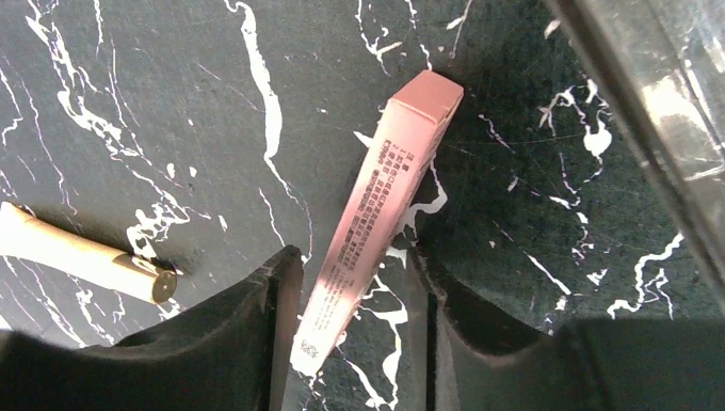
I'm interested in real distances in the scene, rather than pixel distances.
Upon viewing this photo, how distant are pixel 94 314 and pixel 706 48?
345 mm

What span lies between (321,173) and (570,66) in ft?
0.262

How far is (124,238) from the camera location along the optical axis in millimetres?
232

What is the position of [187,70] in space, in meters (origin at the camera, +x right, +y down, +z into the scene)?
(-0.056, -0.043, 0.149)

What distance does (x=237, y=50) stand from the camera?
0.136m

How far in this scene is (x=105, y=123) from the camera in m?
0.184

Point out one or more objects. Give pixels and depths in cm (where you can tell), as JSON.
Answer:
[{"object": "slim pale-pink stick", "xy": [374, 212], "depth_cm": 12.0}, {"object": "clear drawer", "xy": [690, 100]}, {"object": "short gold-brown tube", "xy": [83, 254], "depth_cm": 23.3}]

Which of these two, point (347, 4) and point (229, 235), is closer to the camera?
point (347, 4)

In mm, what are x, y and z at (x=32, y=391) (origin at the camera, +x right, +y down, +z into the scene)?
(-26, 14, 36)

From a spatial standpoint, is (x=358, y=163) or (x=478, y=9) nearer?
(x=478, y=9)

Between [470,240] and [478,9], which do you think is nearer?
[478,9]

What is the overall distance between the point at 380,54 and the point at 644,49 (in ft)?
0.194

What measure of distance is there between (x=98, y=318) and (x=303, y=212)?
22.4cm

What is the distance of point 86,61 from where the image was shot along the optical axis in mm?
168

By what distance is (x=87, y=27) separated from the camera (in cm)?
15.7

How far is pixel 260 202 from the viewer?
0.170m

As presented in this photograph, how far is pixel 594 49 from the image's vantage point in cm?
9.5

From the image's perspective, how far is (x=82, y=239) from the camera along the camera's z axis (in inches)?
9.50
